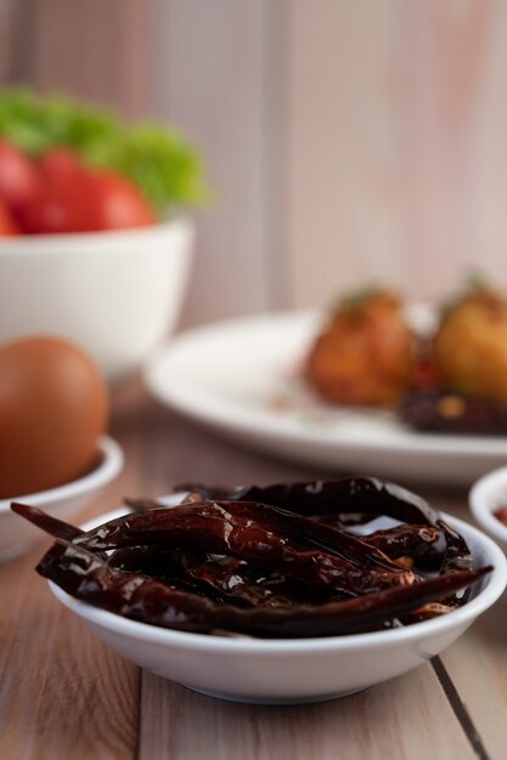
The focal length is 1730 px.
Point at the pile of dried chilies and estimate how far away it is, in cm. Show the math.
Pixel: (268, 561)
Endpoints: (41, 561), (490, 568)
Size in pixels = sqrt((490 - 41)^2 + (568 - 561)^2) = 449 px
Actual size: about 9.4 cm
Depth = focal length * actual size / size in pixels = 1730 * 9.4 / 449 = 36.2 cm
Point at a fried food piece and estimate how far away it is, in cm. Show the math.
Pixel: (364, 352)
Endpoints: (337, 402), (394, 296)
Size in pixels = sqrt((394 - 337)^2 + (402 - 296)^2) = 120 px
Actual size: about 4.2 cm
Depth = focal length * actual size / size in pixels = 1730 * 4.2 / 120 = 60.5 cm
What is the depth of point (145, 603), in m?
0.34
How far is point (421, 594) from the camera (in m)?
0.34
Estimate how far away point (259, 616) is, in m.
0.34
